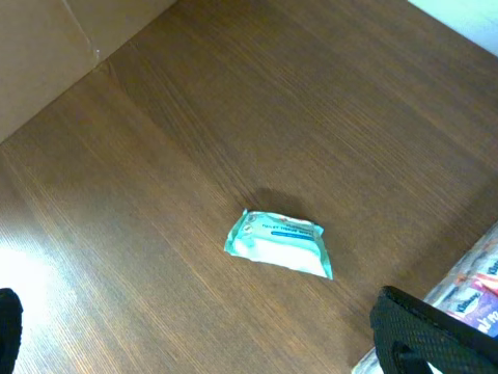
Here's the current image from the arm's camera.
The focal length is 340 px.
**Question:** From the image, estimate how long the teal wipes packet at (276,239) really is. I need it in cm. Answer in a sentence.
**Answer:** The length of the teal wipes packet at (276,239) is about 11.2 cm.

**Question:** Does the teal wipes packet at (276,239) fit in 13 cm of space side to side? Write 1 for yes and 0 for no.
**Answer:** 1

